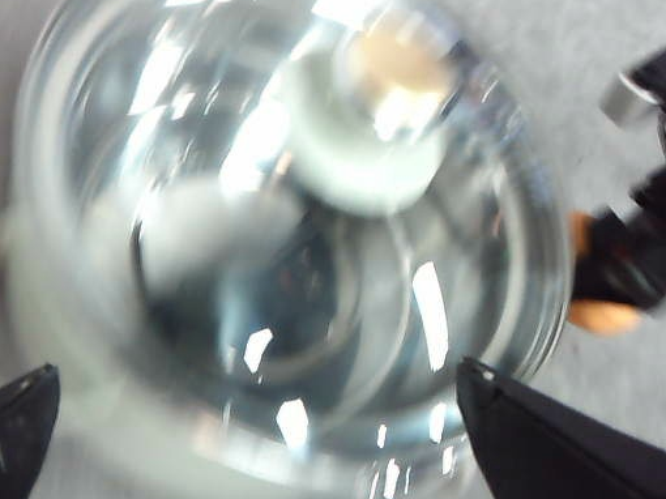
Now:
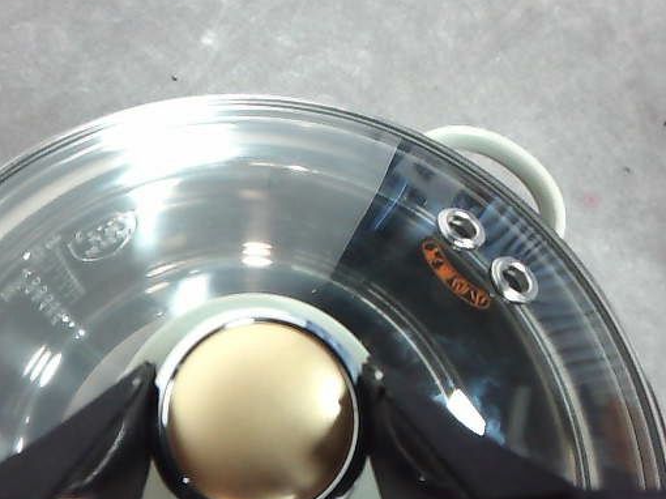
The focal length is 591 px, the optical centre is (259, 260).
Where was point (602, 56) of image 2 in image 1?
[545, 103]
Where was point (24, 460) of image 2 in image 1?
on the gripper
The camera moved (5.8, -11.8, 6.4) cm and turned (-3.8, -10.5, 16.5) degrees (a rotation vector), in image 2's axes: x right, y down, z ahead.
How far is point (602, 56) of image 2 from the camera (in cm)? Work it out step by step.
In image 1: (545, 103)
Lens distortion: small
With the camera's turn undone = (545, 103) rotated by (3.8, 10.5, -16.5) degrees = (628, -62)
Parallax in y = -62 - 56 = -118 px
Pixels from centre = -62 - 260 = -322 px
Depth = (focal length · move down - pixels from centre · move ahead) / parallax = (591 · (-11.8) - (-322) · 6.4) / (-118) = (-6973.8 - (-2060.8)) / (-118) = -4913 / (-118) = 41.6 cm
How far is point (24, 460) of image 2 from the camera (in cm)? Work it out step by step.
In image 1: it moves with the camera, so can't triangulate
Depth by eye ≈ 10.0 cm
